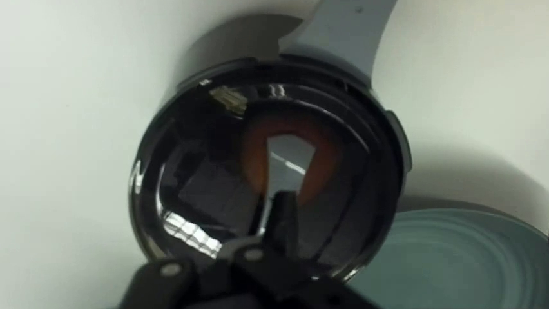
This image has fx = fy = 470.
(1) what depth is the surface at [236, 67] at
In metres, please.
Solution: about 0.177 m
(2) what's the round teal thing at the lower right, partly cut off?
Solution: a plate or shallow bowl
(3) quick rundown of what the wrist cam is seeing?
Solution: A glossy black round pan-like object with a grey handle sits on a white surface, with a reddish-orange patch and bright reflections showing inside it. Part of a teal dish is visible at the lower right. The dark gripper pokes in from the bottom edge and is blurry.
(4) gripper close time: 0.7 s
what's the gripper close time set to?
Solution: The gripper close time is 0.7 s.
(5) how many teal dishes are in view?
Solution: There is one teal dish in view.
